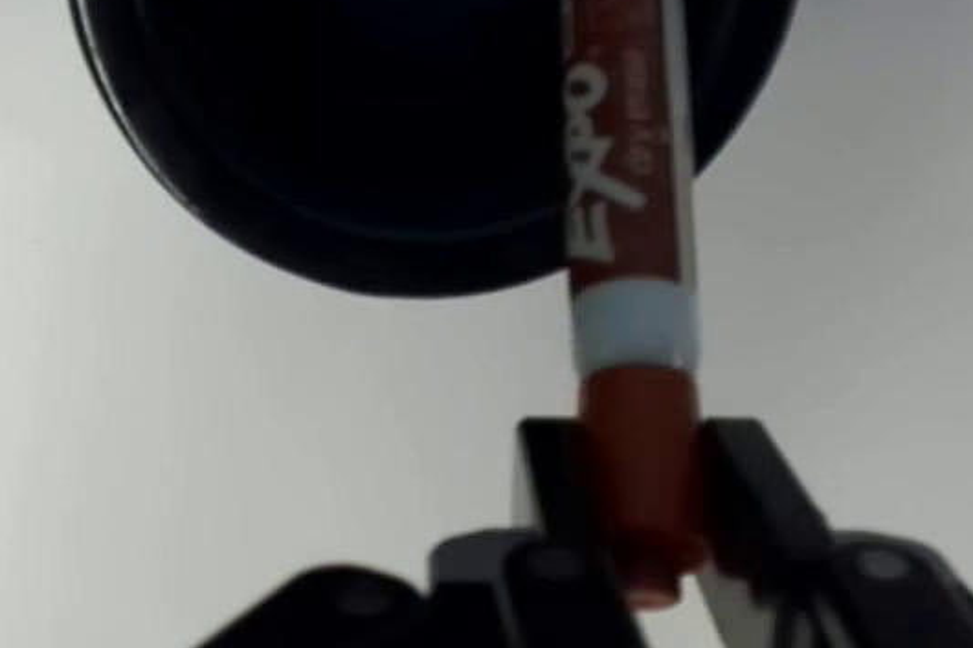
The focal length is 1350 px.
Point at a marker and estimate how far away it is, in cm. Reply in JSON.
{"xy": [621, 48], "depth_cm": 18.7}
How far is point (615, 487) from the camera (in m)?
0.162
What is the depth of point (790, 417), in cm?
32.3
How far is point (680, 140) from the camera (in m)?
0.184
